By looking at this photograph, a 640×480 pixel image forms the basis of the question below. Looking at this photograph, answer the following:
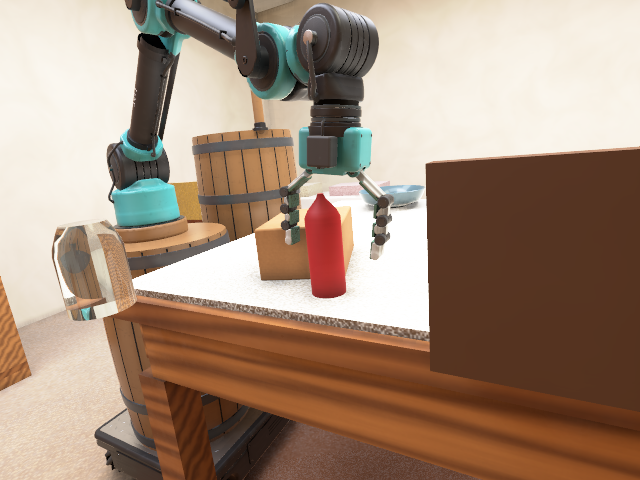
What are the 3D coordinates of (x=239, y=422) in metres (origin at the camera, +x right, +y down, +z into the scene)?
(-0.244, 0.553, 1.091)

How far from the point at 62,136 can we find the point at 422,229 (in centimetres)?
276.1

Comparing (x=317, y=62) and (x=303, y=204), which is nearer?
(x=317, y=62)

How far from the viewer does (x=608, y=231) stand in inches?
9.20

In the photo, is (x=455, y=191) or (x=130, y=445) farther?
(x=130, y=445)

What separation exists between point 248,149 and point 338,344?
0.90 meters

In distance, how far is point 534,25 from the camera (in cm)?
319.8

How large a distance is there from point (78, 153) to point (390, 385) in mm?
2998

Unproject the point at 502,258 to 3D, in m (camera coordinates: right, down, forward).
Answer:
(0.136, 0.014, 0.267)

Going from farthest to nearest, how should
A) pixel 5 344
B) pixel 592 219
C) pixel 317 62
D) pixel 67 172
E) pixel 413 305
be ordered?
pixel 67 172 → pixel 5 344 → pixel 413 305 → pixel 317 62 → pixel 592 219

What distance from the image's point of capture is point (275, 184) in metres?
1.23

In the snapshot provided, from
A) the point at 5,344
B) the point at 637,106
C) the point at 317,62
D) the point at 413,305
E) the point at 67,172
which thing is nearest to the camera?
the point at 317,62

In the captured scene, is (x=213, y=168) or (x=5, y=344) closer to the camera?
(x=213, y=168)

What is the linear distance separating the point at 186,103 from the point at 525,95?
10.534ft

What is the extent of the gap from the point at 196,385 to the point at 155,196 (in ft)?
1.86

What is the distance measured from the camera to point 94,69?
107.15 inches

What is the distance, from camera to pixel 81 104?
2.65 metres

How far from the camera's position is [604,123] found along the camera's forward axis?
10.316ft

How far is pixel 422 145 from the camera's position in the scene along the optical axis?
3.89 m

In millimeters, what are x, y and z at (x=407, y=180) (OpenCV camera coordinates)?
(986, -670, 4058)

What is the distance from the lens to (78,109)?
8.630 feet

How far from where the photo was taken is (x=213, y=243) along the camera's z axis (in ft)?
3.17

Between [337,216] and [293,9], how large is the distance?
4.55 metres
